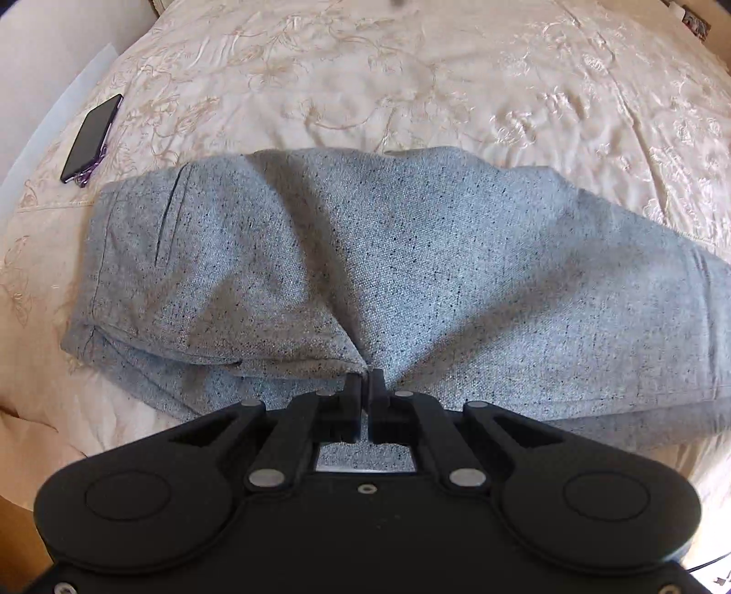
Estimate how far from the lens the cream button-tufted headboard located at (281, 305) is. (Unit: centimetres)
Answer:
no cream button-tufted headboard in this image
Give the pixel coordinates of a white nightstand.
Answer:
no white nightstand in view
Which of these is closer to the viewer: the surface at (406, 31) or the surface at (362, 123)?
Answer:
surface at (362, 123)
